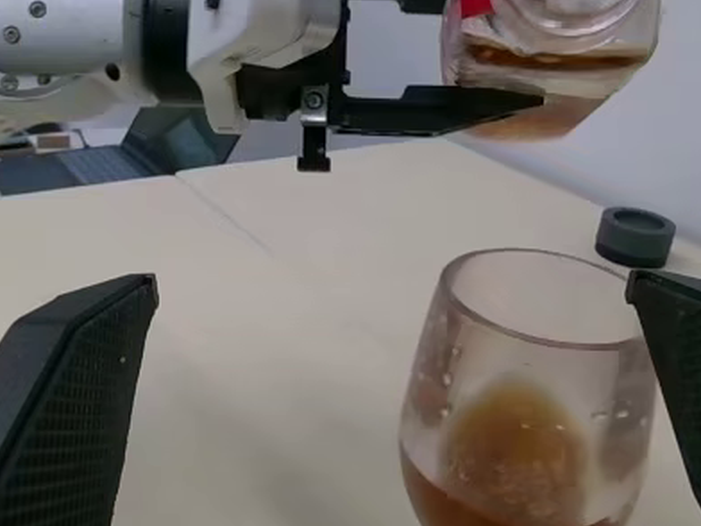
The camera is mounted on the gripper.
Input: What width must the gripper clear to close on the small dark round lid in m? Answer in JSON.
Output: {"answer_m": 0.060}
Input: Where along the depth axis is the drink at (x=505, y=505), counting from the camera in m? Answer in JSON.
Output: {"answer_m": 0.198}
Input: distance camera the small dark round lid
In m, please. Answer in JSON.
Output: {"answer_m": 0.620}
